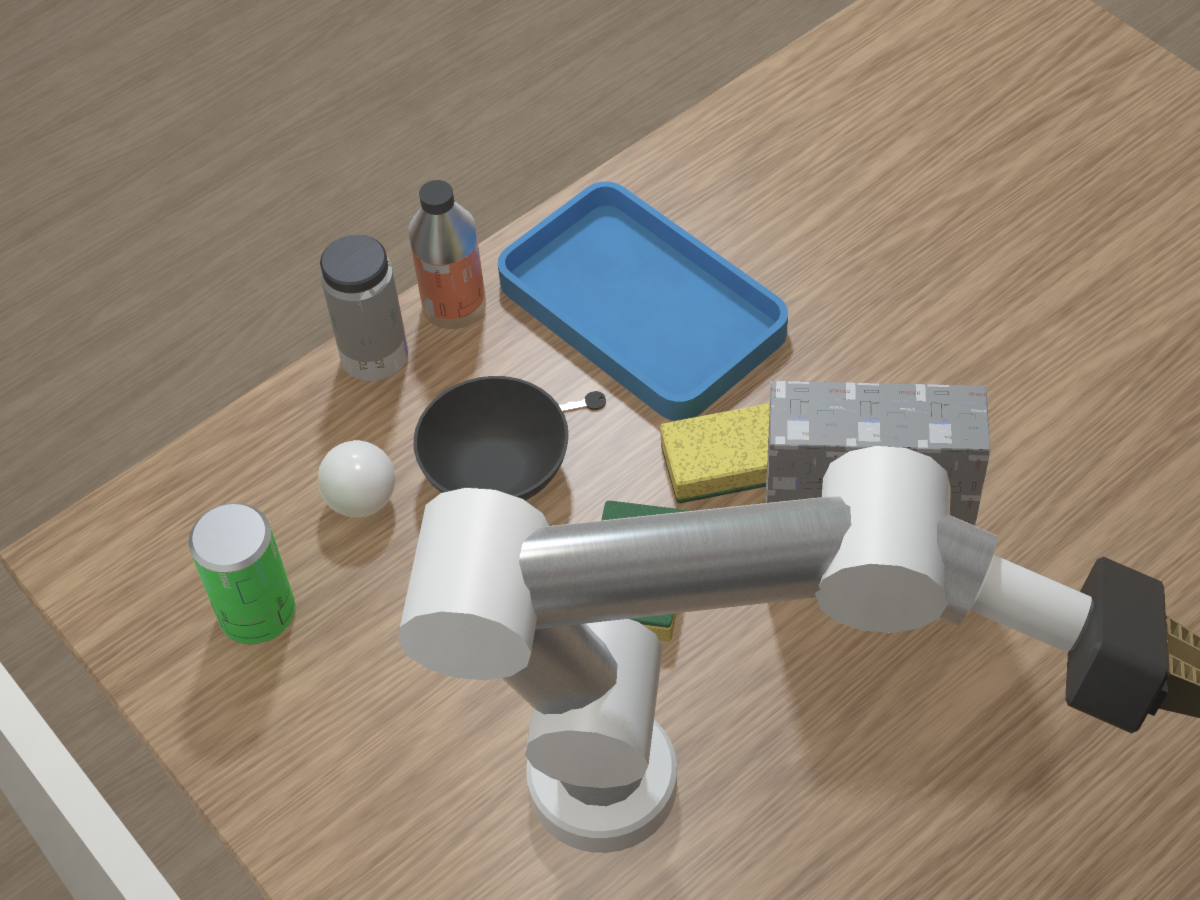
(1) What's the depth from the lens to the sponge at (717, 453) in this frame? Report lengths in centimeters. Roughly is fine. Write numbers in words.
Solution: one hundred sixty-nine centimetres
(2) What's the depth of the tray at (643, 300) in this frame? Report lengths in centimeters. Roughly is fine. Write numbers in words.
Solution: one hundred eighty-three centimetres
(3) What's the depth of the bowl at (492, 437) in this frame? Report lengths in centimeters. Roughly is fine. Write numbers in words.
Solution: one hundred seventy-four centimetres
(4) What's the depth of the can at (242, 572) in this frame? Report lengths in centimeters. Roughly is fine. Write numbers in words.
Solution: one hundred fifty-four centimetres
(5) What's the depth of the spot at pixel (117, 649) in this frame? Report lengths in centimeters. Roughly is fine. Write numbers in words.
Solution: one hundred sixty-three centimetres
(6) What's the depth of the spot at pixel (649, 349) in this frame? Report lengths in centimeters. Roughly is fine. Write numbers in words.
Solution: one hundred seventy-nine centimetres
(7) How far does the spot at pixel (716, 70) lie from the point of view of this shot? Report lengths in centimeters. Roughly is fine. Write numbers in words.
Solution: three hundred thirty-four centimetres
